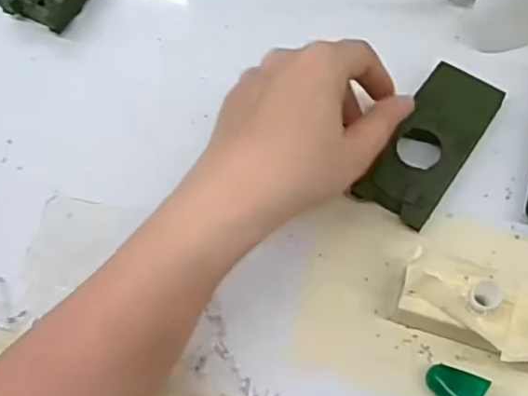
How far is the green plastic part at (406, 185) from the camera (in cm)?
36.2
